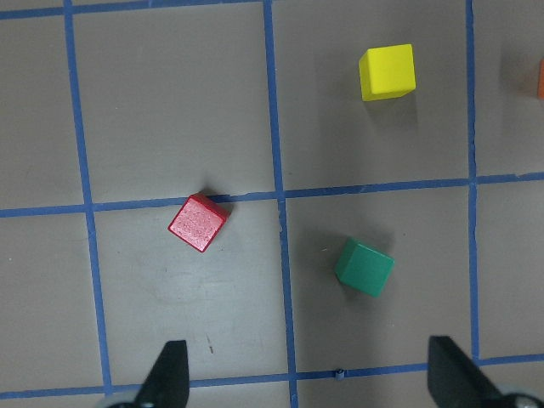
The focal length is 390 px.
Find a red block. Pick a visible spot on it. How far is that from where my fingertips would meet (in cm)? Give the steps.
Where the fingertips would meet: pixel (304, 346), depth ≈ 16.0 cm
Red block: pixel (201, 218), depth ≈ 43.9 cm
Forward = object depth - fingertip depth = 43.9 - 16.0 = 27.9 cm
Right of the fingertips ≈ -9.5 cm
Down from the fingertips ≈ -4.1 cm
Distance = sqrt(forward^2 + right^2 + down^2) = sqrt(27.9^2 + (-9.5)^2 + (-4.1)^2) = 29.8 cm
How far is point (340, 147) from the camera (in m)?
0.485
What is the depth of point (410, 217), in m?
0.494
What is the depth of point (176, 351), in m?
0.135
